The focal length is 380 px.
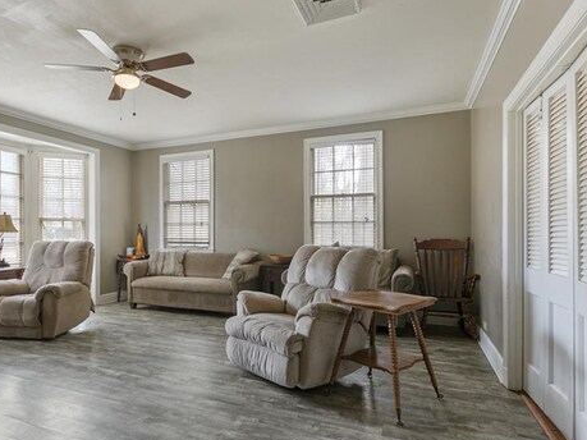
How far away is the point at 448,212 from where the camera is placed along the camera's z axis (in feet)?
16.5

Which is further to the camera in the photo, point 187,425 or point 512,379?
point 512,379

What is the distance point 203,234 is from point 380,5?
4.53m

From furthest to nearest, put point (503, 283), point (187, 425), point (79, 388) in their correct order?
1. point (503, 283)
2. point (79, 388)
3. point (187, 425)

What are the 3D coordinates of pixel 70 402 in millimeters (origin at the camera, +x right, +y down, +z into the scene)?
(-1537, 1261, 2433)

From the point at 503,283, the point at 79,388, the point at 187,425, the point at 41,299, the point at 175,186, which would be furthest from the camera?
the point at 175,186

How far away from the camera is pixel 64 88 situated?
3878mm

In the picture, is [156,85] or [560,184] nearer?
[560,184]

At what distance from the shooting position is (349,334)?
9.47 ft

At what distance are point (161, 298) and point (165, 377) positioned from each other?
8.67ft

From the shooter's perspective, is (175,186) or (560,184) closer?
(560,184)

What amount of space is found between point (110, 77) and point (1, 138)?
2688 mm

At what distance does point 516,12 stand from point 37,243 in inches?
209

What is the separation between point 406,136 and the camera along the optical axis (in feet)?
17.1

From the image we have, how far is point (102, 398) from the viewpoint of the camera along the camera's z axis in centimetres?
251

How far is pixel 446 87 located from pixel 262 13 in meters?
2.50

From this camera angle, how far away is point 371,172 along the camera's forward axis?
17.8 feet

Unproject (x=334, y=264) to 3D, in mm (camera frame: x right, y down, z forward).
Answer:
(338, 385, 3335)

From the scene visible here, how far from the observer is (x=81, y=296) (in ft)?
13.9

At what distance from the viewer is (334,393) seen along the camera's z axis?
2.78 m

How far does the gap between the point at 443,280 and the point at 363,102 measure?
239cm

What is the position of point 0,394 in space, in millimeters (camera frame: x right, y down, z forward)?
(-2114, 1263, 2485)

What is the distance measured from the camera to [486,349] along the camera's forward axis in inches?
147
